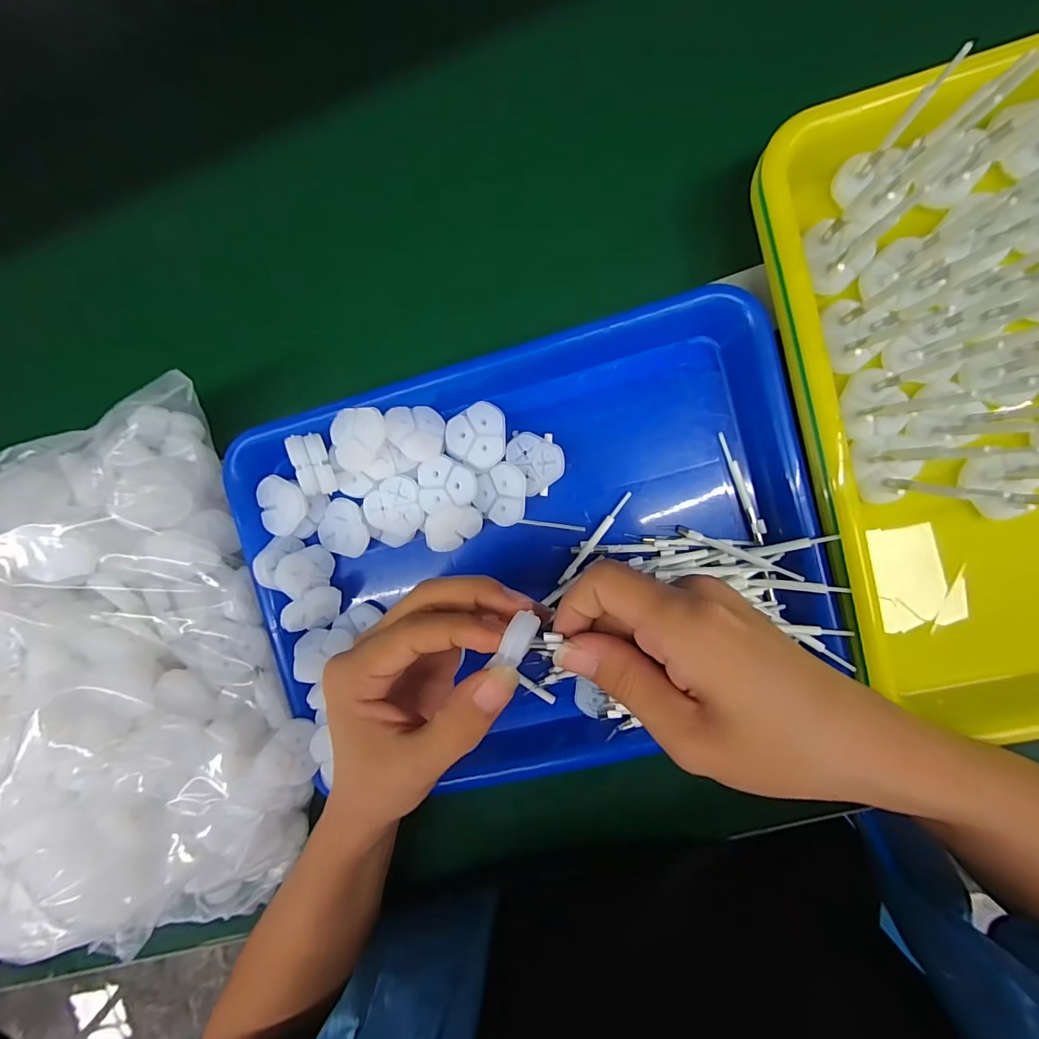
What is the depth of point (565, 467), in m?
0.260
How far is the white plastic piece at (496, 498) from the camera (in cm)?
27.5
